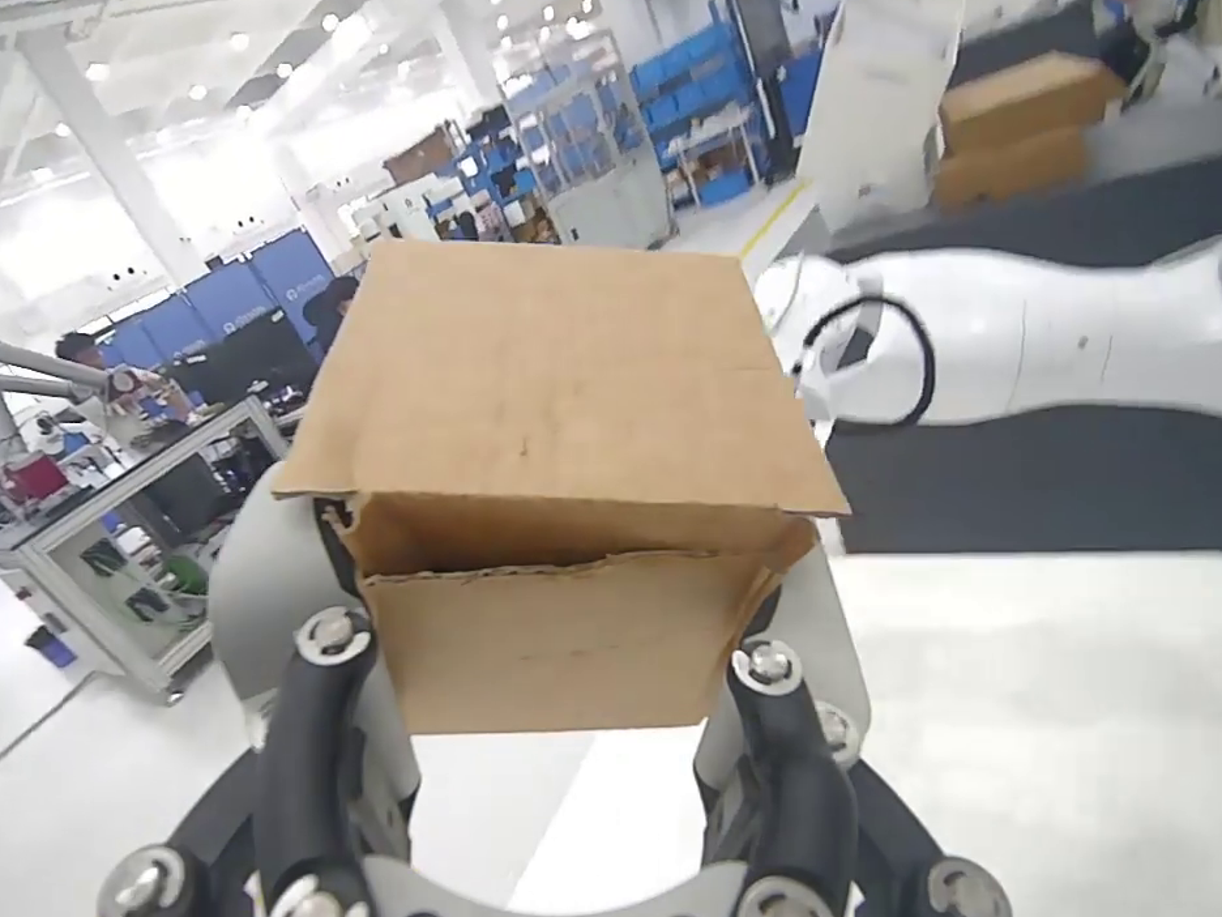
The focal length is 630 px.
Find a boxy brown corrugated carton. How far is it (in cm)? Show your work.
Pixel: (577, 461)
Edges: (276, 487), (838, 487)
Apparent size = 838 - 276 = 562 px
Real size ~ 8.7 cm
Depth = focal length * real size / apparent size = 630 * 8.7 / 562 = 9.8 cm
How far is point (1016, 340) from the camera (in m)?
0.377
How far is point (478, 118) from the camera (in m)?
6.645
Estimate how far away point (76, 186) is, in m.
6.539
